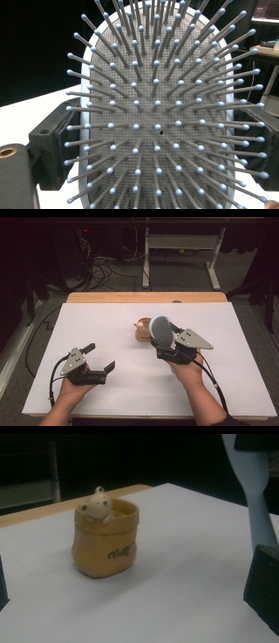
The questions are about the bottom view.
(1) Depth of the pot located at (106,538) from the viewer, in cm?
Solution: 26.8cm.
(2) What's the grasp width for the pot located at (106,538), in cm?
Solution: 7.3cm
